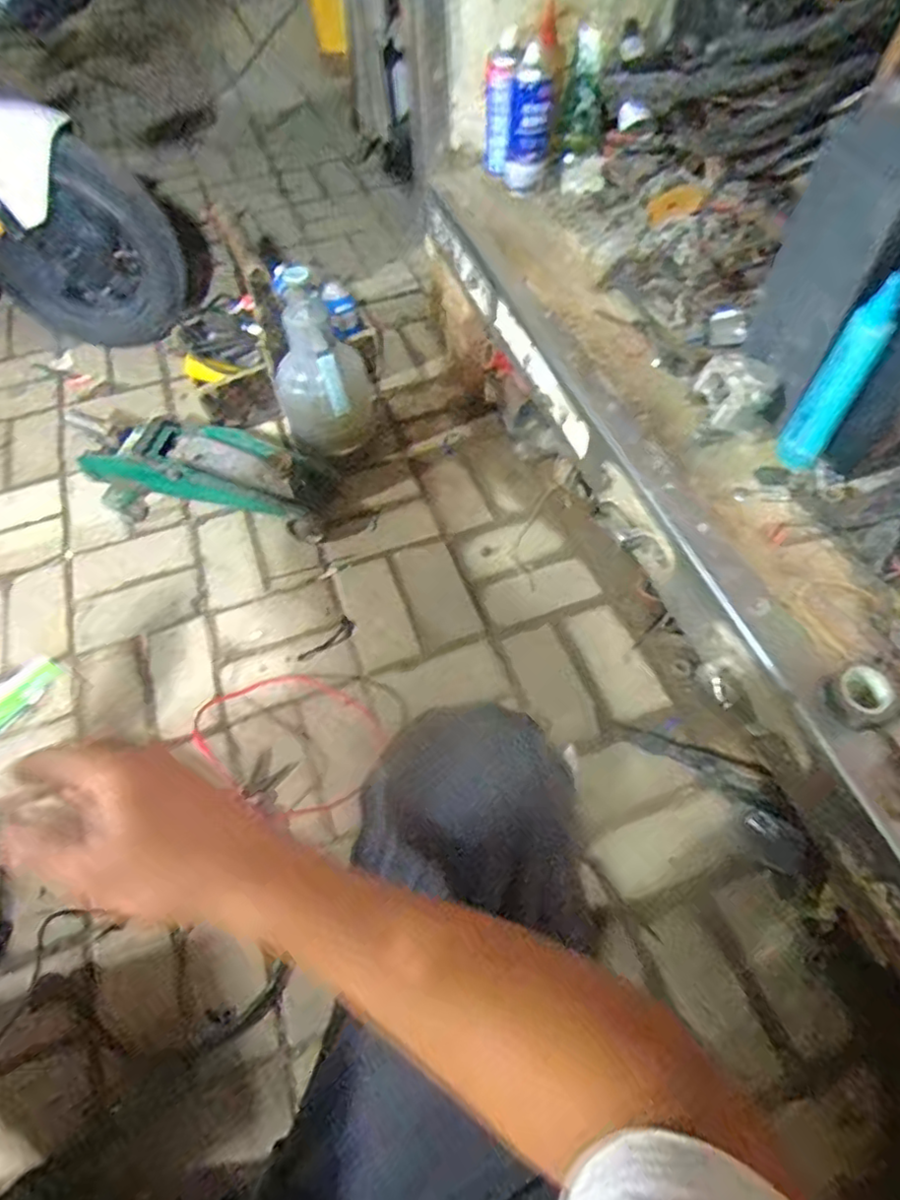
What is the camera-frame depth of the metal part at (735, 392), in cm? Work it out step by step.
Edge pixels: (691, 387), (779, 387)
Physical size across the view ≈ 9.8 cm
Apparent size = 779 − 691 = 88 px
Focal length ≈ 640 px
Distance = focal length × physical size ÷ apparent size = 640 × 9.8 ÷ 88 = 71.3 cm
